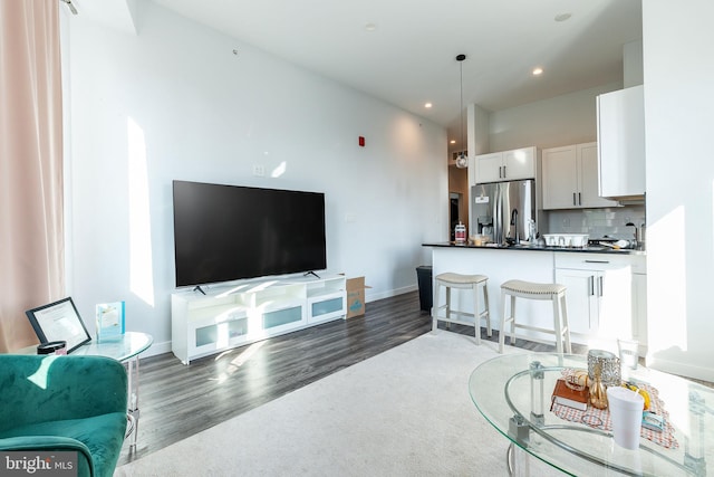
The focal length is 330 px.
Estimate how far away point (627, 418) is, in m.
1.08
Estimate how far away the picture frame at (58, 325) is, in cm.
165.5
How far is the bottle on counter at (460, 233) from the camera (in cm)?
404.7
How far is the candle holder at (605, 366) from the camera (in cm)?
134.2
